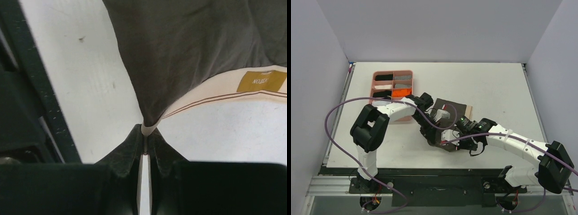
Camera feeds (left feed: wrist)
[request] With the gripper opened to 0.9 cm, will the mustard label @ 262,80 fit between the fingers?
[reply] Nope
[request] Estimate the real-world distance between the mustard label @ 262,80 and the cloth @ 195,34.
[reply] Roughly 9.5 cm
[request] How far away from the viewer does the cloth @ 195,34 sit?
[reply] Roughly 17.2 cm
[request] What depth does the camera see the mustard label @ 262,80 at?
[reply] Roughly 21.1 cm
